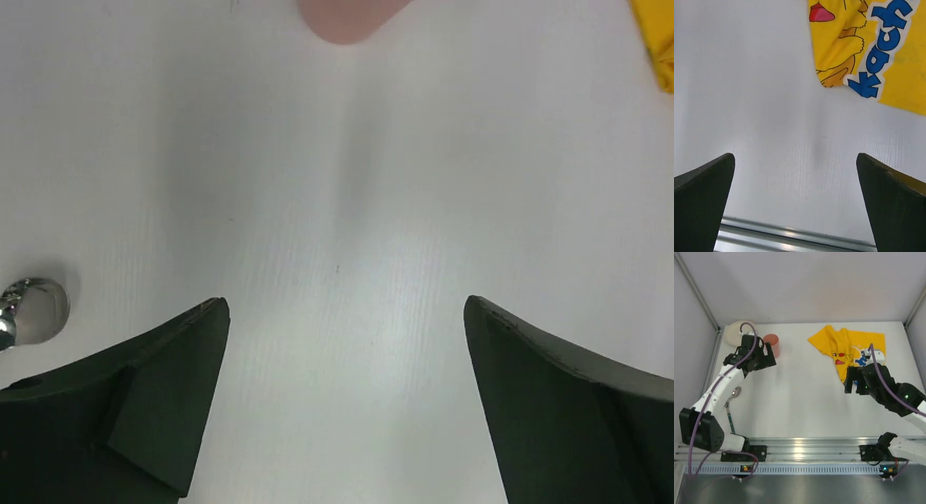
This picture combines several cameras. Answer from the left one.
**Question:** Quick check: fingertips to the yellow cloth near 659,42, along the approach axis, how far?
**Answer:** roughly 10.3 inches

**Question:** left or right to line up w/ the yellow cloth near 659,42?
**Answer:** right

